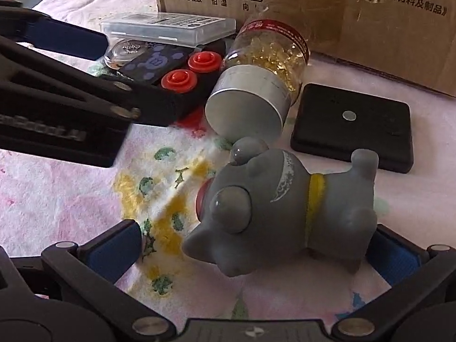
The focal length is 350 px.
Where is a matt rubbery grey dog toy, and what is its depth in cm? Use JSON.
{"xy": [281, 212], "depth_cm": 12.0}
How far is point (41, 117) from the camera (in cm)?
8.4
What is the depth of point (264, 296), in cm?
13.4
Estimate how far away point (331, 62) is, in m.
0.234
